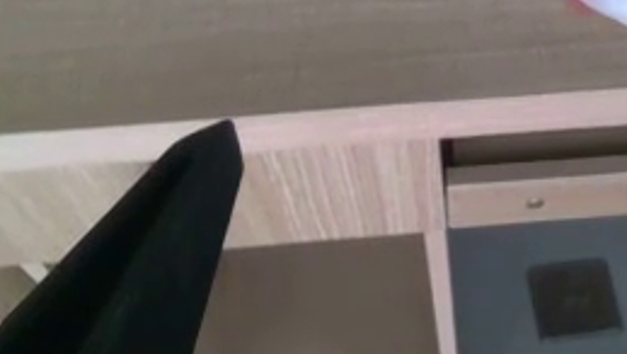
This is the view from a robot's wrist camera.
How far away does pixel (422, 330) sit from the point where this was shot? About 0.931 m
Depth to pixel (260, 226), please. About 0.502 m
From where this photo was taken, how far away is pixel (625, 47)? About 0.382 m
Pixel (73, 204) is how far from the camera? About 0.486 m
